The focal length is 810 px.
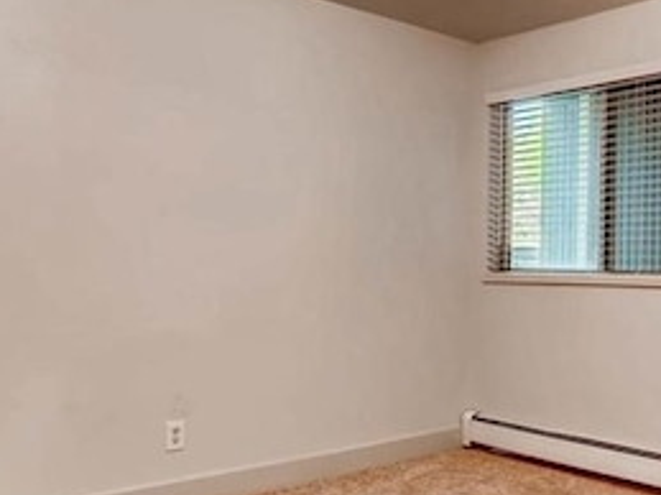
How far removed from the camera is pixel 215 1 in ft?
11.6

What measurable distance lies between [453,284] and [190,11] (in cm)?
184

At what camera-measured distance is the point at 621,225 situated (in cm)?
360

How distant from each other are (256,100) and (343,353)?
121 centimetres

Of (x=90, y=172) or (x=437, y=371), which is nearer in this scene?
(x=90, y=172)

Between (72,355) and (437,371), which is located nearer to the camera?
(72,355)

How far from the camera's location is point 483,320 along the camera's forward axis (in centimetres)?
425

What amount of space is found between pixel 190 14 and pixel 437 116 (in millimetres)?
1352

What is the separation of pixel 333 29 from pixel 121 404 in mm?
1860

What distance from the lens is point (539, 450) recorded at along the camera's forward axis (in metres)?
3.80

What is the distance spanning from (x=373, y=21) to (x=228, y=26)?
0.77 m

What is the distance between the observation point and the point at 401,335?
408 cm

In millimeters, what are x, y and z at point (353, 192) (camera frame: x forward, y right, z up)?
(3919, 129, 260)

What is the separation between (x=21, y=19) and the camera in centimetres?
314

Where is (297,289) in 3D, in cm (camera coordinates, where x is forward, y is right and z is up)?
(375, -12, -19)

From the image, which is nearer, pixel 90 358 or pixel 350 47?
pixel 90 358

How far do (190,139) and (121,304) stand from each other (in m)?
0.71

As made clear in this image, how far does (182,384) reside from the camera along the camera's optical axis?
3.46m

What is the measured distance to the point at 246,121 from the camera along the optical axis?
3612mm

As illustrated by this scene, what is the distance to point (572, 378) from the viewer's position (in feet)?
12.3

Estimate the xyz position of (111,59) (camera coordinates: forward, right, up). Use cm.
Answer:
(331, -78, 70)
